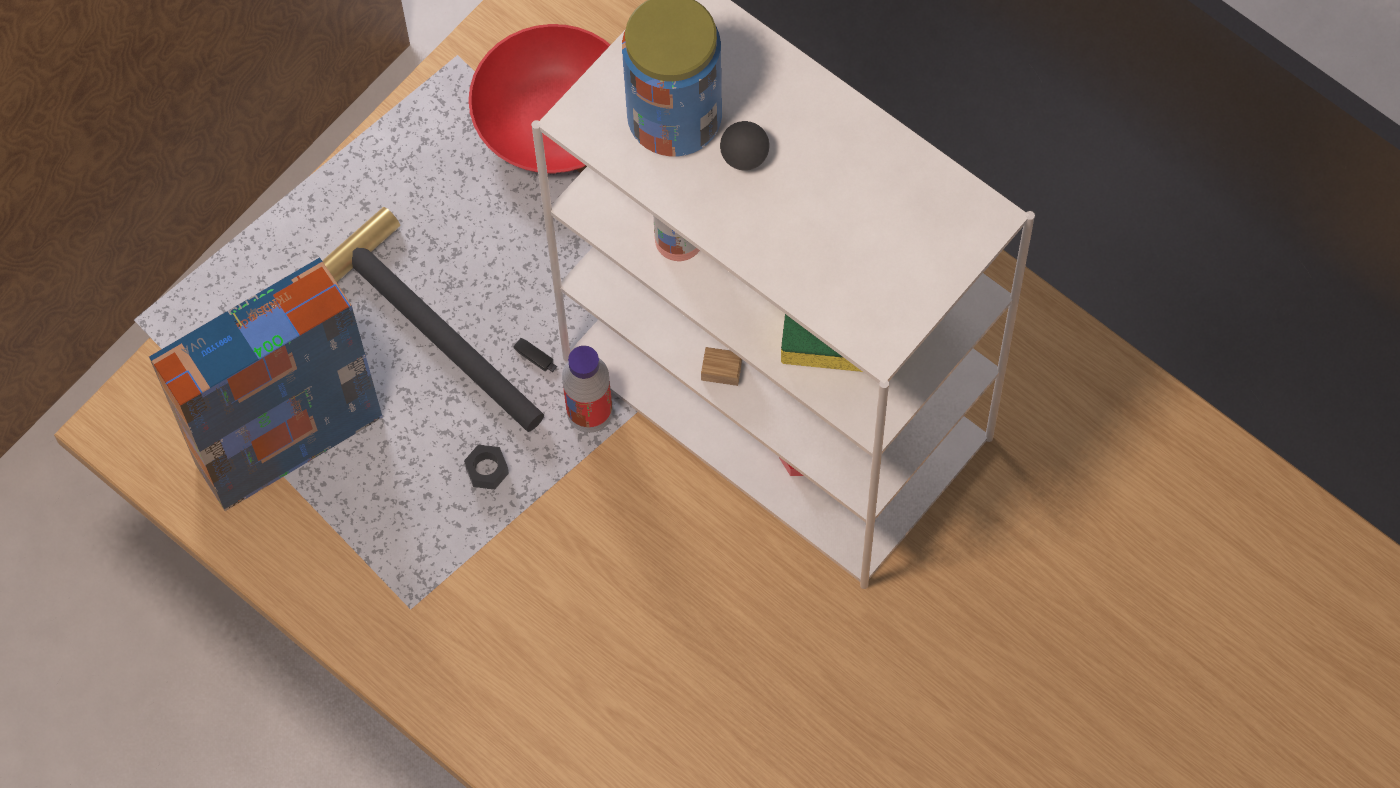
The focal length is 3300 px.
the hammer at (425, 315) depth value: 3.36 metres.
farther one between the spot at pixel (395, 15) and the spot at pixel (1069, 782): The spot at pixel (395, 15).
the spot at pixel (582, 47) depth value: 3.47 metres.
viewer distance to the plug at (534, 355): 3.36 metres.
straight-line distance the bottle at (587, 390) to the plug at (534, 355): 0.14 metres.
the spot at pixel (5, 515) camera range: 4.04 metres.
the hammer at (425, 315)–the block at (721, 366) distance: 0.37 metres.
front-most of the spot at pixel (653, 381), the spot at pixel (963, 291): The spot at pixel (963, 291).
